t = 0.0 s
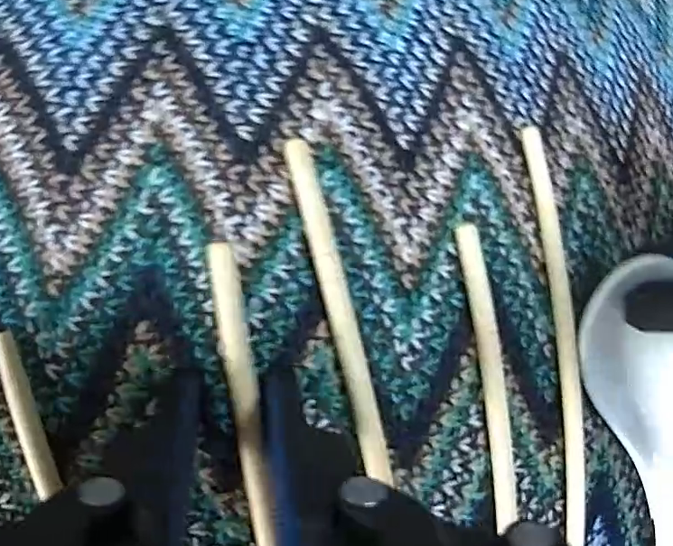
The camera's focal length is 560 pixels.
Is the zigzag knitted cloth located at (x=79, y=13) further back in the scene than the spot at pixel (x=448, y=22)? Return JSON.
{"answer": false}

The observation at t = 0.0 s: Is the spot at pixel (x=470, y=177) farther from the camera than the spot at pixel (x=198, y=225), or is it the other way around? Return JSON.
{"answer": "spot at pixel (x=470, y=177)"}

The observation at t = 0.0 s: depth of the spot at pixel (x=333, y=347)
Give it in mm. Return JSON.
{"answer_mm": 128}

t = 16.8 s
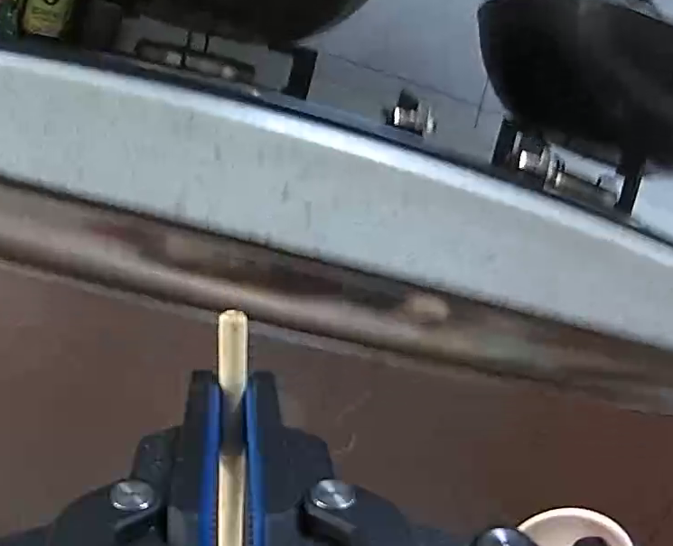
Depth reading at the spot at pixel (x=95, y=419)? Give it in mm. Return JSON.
{"answer_mm": 224}

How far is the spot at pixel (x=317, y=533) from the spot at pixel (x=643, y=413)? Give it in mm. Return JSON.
{"answer_mm": 277}

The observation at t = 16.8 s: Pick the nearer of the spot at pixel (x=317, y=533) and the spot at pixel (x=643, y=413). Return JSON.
{"answer": "spot at pixel (x=317, y=533)"}

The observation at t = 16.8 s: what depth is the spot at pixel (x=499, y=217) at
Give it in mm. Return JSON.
{"answer_mm": 215}

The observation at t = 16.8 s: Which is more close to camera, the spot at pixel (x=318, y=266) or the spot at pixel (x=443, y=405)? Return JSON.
{"answer": "spot at pixel (x=318, y=266)"}

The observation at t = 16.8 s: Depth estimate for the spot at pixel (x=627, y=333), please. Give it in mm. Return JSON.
{"answer_mm": 247}

